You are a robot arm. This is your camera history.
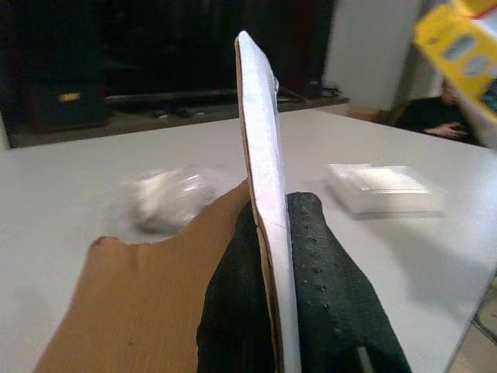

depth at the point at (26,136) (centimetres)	93.1
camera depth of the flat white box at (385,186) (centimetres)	42.8
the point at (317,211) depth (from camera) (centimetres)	7.6
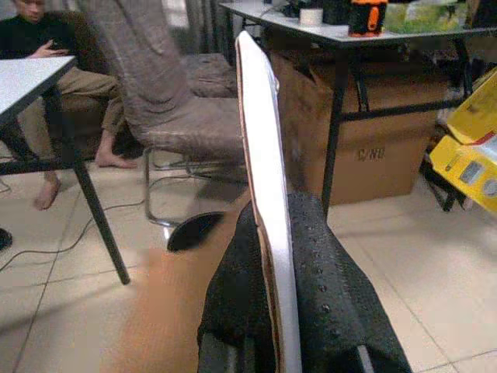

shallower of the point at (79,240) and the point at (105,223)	point at (105,223)
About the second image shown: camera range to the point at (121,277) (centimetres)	96.9
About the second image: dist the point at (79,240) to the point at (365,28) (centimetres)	114.5
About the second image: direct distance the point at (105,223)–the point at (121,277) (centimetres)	21.7
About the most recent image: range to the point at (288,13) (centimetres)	123.6
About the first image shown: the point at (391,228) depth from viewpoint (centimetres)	39.3
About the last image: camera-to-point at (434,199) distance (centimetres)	127.8
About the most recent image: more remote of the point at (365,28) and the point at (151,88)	point at (151,88)
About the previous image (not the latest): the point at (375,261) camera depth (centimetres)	32.9
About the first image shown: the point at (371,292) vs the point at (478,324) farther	point at (478,324)
